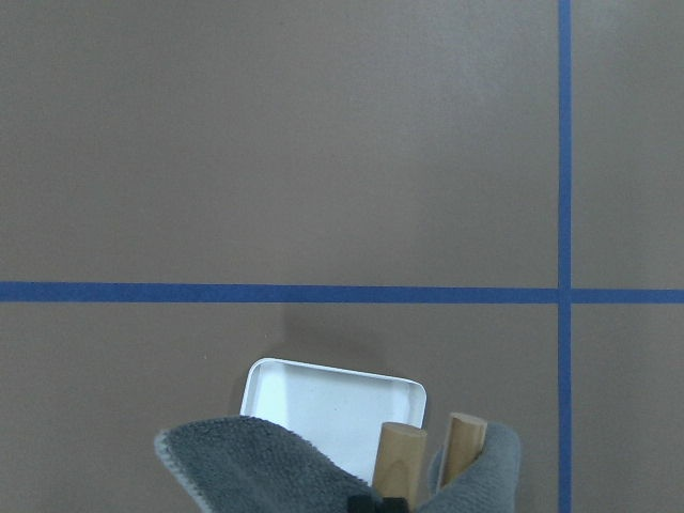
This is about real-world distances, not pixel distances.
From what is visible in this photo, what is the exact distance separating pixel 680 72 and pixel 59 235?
17.08 inches

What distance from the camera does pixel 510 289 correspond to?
32.3 cm

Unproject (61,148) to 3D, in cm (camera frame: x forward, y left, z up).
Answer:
(25.2, 14.3, 5.7)

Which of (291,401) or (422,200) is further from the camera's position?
(422,200)

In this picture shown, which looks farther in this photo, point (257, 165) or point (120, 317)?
point (257, 165)

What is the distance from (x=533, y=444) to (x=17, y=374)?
0.995 ft

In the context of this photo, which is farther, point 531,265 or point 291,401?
point 531,265

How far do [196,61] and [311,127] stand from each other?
0.236 ft

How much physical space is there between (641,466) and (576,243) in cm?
16.6

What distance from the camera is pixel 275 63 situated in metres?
0.285

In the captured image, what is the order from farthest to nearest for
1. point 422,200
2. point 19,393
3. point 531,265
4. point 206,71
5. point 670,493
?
1. point 670,493
2. point 531,265
3. point 422,200
4. point 206,71
5. point 19,393

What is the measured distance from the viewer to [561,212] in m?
0.336

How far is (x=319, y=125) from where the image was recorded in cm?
29.1

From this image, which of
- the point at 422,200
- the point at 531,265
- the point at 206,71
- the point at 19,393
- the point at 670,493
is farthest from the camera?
the point at 670,493

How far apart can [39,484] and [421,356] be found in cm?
21.4

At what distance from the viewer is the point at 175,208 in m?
0.267

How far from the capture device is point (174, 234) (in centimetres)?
26.6

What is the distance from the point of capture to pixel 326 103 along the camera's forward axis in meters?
0.292

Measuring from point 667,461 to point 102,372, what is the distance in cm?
38.1

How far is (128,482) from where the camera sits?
0.256m

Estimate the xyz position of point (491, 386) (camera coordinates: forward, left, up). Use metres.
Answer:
(0.317, -0.095, -0.081)

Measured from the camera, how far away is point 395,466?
0.178 m

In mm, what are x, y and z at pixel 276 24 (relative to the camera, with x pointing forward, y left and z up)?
(286, 38, 135)
